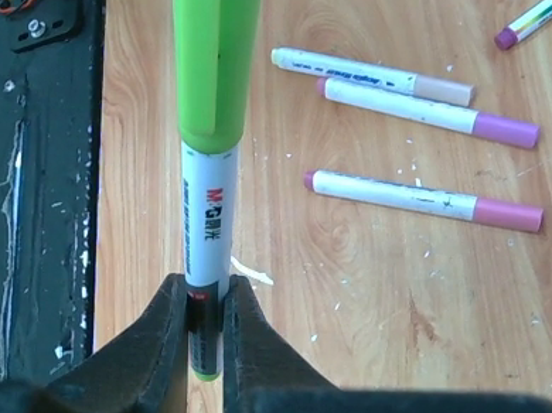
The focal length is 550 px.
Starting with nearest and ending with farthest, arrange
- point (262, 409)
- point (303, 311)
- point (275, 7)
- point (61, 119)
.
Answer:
1. point (262, 409)
2. point (303, 311)
3. point (275, 7)
4. point (61, 119)

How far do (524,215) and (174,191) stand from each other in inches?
8.02

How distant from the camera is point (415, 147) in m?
0.312

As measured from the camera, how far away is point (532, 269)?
276 mm

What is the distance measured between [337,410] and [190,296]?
0.314 feet

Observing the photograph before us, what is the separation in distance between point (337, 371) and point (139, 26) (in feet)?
0.932

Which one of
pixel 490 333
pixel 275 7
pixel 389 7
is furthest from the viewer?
pixel 275 7

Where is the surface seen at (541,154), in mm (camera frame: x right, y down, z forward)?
(134, -26, 290)

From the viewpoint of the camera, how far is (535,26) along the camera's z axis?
11.93 inches

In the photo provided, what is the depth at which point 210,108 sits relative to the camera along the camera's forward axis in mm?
80

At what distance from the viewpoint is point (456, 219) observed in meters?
0.294

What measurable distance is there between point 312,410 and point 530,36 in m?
0.324

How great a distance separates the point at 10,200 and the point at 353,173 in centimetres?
25.6

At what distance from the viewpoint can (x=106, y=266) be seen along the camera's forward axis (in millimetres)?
357

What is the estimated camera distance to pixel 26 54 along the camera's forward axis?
43.6 cm

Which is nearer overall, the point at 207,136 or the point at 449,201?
the point at 207,136

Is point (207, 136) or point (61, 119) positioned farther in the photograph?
point (61, 119)

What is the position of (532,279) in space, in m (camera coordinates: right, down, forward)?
(0.124, 0.035, 0.275)

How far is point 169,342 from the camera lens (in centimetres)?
9.5

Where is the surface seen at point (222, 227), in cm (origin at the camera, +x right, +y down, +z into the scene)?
(-1.0, 0.4, 10.6)

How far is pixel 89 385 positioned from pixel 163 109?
32.1 cm

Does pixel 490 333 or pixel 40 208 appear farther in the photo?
pixel 40 208

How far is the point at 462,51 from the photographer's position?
31.9 centimetres
